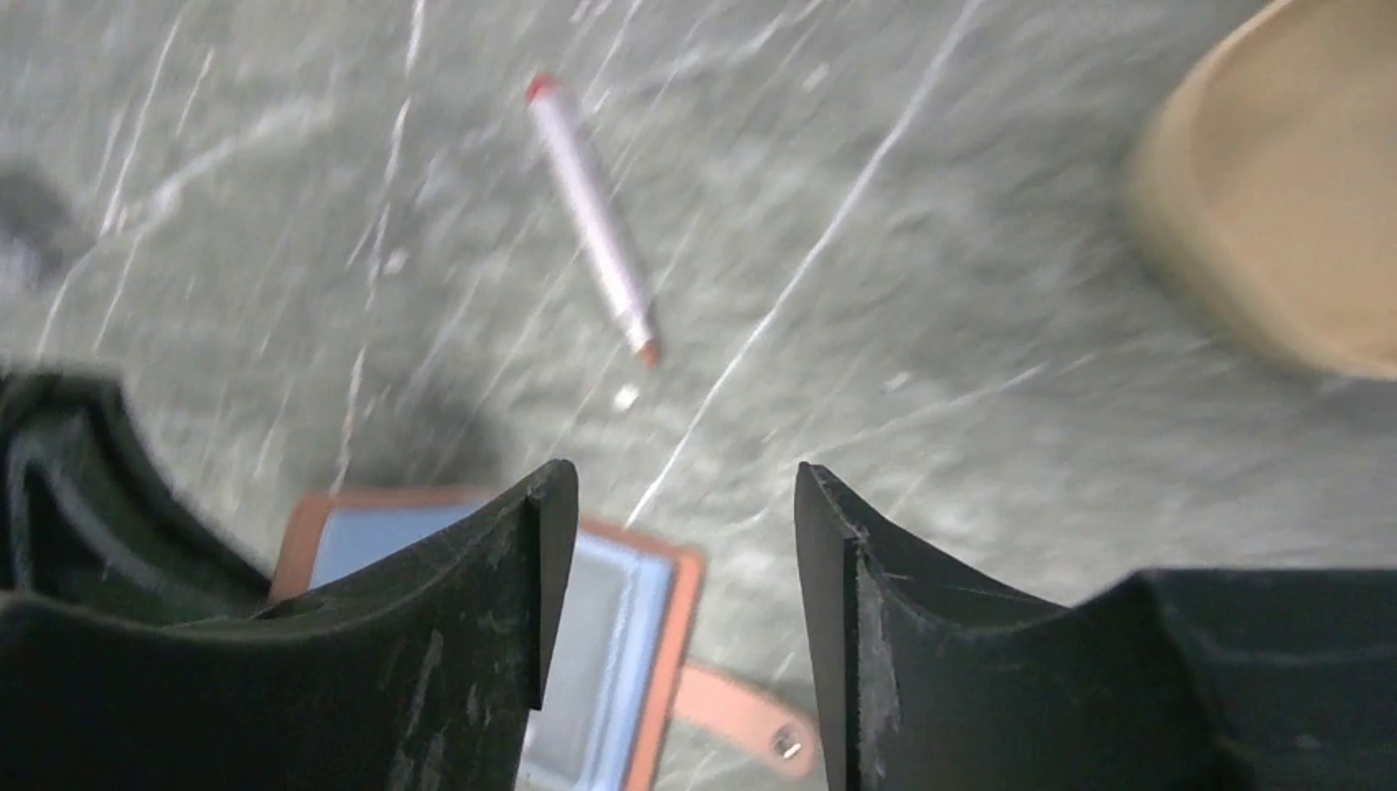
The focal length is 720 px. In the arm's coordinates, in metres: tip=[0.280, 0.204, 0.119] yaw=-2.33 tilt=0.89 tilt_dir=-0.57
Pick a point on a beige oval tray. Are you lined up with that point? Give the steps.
Beige oval tray: at (1264, 168)
Where the gripper would land if lowered straight down: (766, 443)
Error right in the picture ≈ 0.155 m
Error up in the picture ≈ 0.086 m
Picture right, in the arm's axes = (cos(yaw), sin(yaw)) = (cos(-2.33), sin(-2.33)) = (-0.688, -0.725)
Picture up, in the arm's axes = (-sin(yaw), cos(yaw)) = (0.725, -0.688)
Move = error right * picture right + error up * picture up = 0.155 * (-0.688, -0.725) + 0.086 * (0.725, -0.688) = (-0.044, -0.172) m
Target = tip + move = (0.280, 0.204) + (-0.044, -0.172) = (0.236, 0.032) m
Distance to move = sqrt((-0.044)^2 + (-0.172)^2) = 0.178 m
Lined up (within 0.02 m)? 0.178 >= 0.02, so no
